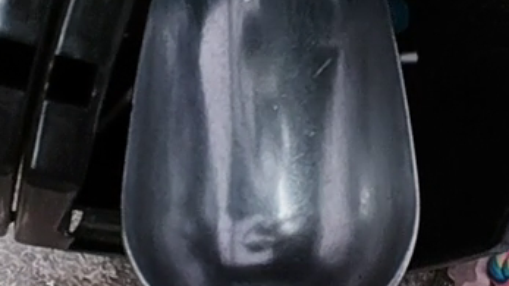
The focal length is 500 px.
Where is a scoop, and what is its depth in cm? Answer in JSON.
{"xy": [270, 191], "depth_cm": 10.7}
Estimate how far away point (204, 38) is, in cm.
11.8
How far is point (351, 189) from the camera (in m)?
0.103
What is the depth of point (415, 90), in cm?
16.0
